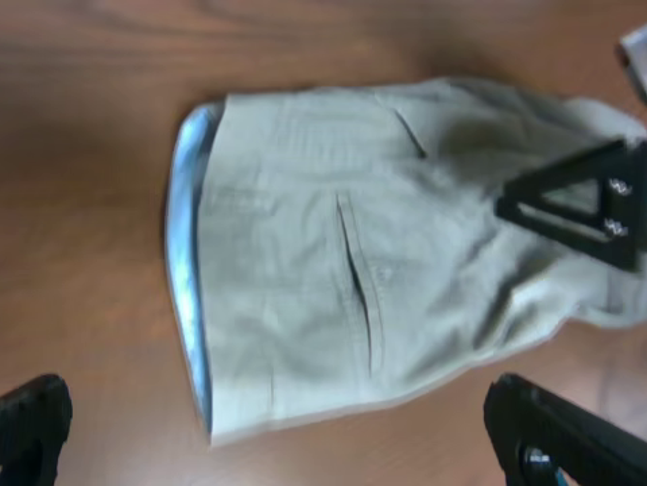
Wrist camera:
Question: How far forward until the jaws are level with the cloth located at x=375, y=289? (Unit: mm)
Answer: 219

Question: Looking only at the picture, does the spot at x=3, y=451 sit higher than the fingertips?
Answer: no

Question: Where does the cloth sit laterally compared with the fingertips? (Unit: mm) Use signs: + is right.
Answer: +73

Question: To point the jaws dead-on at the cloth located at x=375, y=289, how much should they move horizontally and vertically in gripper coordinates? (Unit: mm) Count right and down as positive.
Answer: [+73, +109]

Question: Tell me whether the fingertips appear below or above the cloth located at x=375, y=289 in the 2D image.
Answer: below

